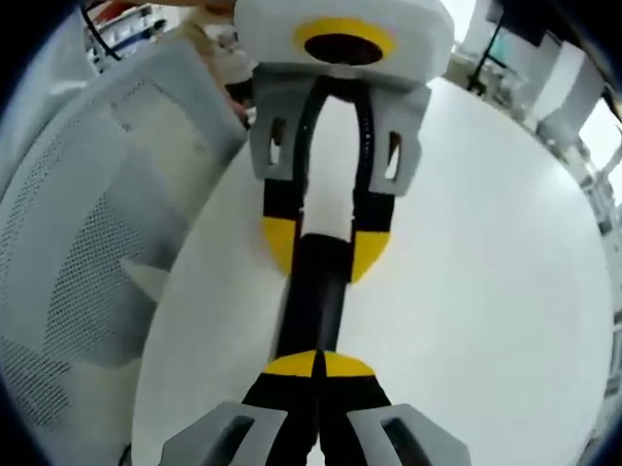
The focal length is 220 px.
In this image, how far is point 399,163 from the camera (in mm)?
104

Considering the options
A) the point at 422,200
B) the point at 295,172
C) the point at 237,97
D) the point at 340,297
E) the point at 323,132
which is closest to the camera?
the point at 295,172

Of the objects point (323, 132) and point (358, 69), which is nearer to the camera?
point (358, 69)

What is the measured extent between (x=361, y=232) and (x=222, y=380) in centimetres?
14.0

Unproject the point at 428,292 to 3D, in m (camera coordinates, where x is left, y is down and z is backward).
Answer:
(-0.096, 0.047, -0.155)

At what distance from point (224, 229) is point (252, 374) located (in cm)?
11.7

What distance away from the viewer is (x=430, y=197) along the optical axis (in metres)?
0.199

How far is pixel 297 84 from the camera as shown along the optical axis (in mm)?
89

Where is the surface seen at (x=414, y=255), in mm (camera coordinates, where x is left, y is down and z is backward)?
(-87, 18, -169)

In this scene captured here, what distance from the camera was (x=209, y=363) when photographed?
0.410 feet

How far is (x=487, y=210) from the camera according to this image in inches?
7.78

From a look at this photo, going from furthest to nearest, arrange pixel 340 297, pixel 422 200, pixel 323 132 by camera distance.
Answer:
pixel 323 132 > pixel 422 200 > pixel 340 297

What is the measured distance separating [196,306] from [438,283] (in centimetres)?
19.7

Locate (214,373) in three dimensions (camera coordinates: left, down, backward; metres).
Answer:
(0.071, 0.100, -0.121)

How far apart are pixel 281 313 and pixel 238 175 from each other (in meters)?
0.135

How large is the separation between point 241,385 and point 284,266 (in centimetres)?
9.2

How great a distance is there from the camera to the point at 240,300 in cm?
14.8

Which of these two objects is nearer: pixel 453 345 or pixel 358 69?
pixel 358 69

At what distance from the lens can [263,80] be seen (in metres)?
0.089

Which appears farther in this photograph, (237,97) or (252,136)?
(237,97)

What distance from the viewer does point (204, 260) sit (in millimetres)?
161

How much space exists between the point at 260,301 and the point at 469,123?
1.489 ft

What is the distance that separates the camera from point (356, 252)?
132mm
